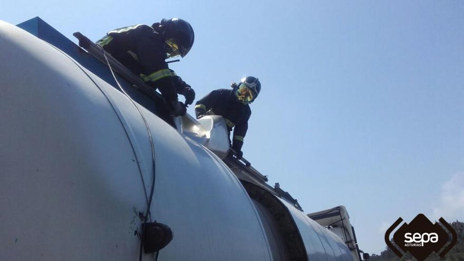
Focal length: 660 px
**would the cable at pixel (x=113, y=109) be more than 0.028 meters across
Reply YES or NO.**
NO.

